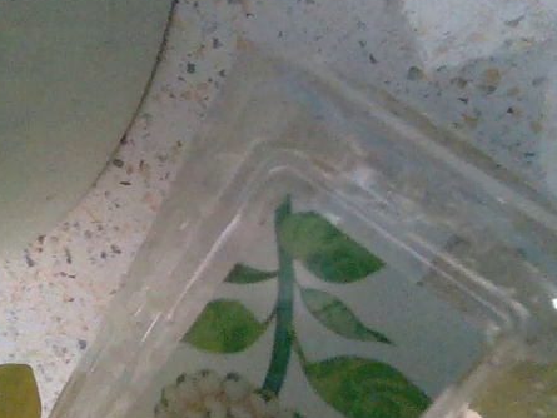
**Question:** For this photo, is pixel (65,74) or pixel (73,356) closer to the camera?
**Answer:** pixel (65,74)

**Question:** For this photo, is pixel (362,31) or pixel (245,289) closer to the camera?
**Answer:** pixel (245,289)

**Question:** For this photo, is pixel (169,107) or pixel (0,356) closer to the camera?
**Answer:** pixel (169,107)

